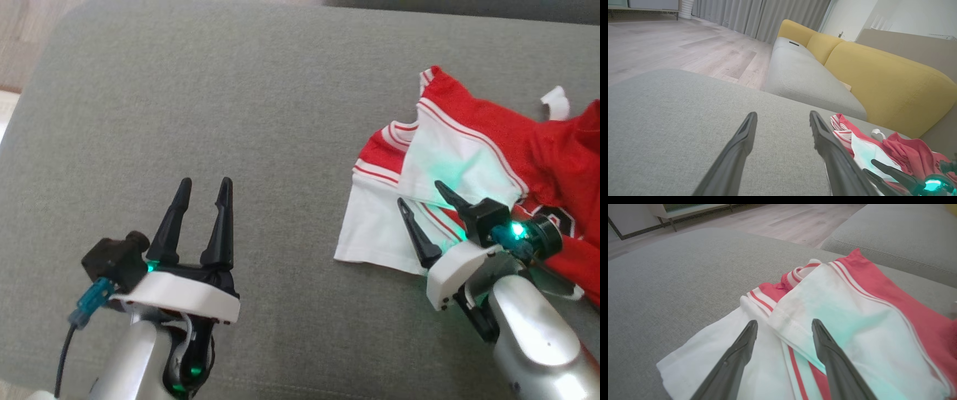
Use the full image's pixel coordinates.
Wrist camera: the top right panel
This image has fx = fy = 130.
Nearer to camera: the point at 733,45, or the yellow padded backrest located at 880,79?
yellow padded backrest located at 880,79
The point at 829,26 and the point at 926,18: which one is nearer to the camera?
point at 926,18
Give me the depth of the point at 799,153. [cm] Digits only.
25
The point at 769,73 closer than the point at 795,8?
Yes
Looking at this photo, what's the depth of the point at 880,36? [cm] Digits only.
133
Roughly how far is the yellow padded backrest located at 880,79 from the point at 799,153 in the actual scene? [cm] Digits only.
82
